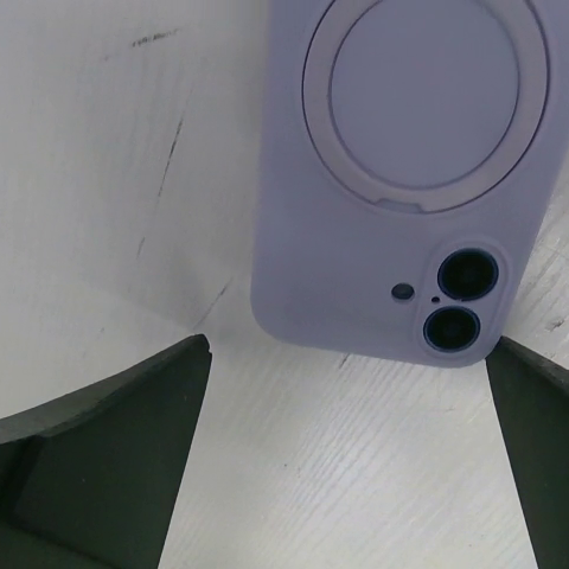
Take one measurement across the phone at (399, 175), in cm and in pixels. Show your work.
Actual size ≈ 7.0 cm
Opposite edges: (260, 166), (553, 185)
Size in pixels = sqrt((553 - 260)^2 + (185 - 166)^2) = 294 px
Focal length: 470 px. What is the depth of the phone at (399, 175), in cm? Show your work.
Depth = focal length * actual size / size in pixels = 470 * 7.0 / 294 = 11.2 cm
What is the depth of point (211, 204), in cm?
13.1
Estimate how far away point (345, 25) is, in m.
0.097
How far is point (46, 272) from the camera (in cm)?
14.5
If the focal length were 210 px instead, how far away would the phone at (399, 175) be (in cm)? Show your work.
Depth = focal length * actual size / size in pixels = 210 * 7.0 / 294 = 5.0 cm
